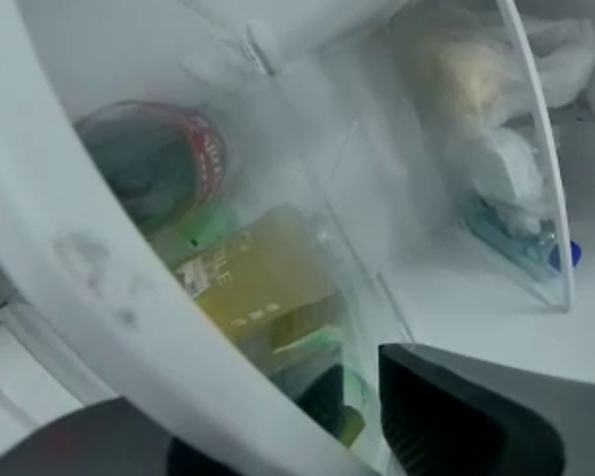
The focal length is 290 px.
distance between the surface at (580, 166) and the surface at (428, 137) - 0.281 metres
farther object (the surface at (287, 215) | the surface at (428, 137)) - the surface at (428, 137)
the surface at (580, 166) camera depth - 0.347 metres
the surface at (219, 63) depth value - 0.264 metres
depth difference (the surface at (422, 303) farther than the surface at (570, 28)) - 0.242 metres
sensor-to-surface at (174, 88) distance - 0.267 metres
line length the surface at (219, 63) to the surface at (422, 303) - 0.431 metres
